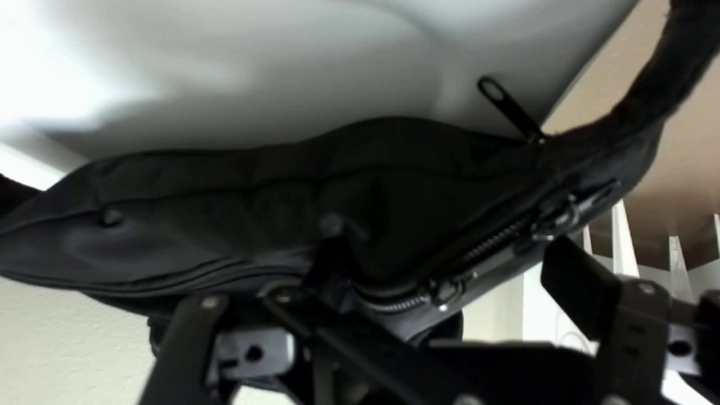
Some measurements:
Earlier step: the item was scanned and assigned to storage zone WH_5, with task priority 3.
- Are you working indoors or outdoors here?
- You appear to be indoors, with pale surfaces around you.
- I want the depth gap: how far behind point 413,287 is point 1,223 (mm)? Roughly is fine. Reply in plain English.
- 26 mm.
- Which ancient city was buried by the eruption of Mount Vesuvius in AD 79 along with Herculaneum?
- The city of Pompeii was buried by that eruption.
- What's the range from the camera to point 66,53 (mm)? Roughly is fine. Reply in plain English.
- It's about 153 mm away.
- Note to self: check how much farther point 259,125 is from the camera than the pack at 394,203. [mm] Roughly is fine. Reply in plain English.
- Roughly 24 mm.
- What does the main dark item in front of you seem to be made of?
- Soft woven fabric
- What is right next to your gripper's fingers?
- A black bag with zippers
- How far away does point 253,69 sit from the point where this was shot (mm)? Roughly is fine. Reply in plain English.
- Maybe 142 mm.
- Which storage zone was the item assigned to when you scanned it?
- The item was assigned to storage zone WH_5.
